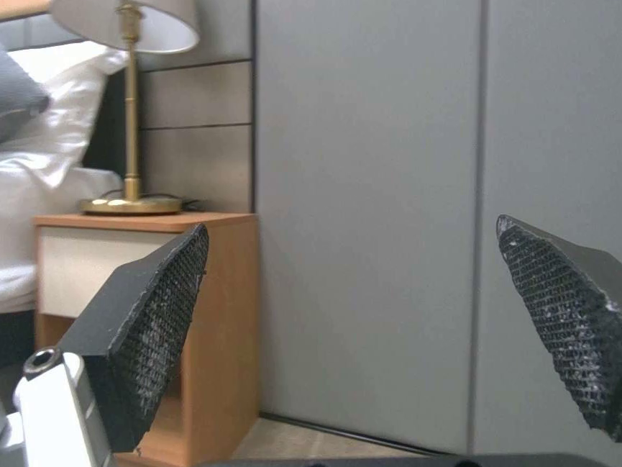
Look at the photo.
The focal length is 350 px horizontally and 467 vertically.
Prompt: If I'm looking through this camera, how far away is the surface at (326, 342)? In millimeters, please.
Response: Roughly 864 mm.

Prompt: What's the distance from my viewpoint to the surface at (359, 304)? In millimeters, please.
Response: It's 816 mm away.

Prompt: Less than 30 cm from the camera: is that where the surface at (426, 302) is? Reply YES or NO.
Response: NO.

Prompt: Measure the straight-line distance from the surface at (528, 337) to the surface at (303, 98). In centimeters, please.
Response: approx 61.2 cm

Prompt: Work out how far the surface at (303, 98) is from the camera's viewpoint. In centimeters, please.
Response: About 80.1 cm.

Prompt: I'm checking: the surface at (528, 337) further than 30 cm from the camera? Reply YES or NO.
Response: YES.

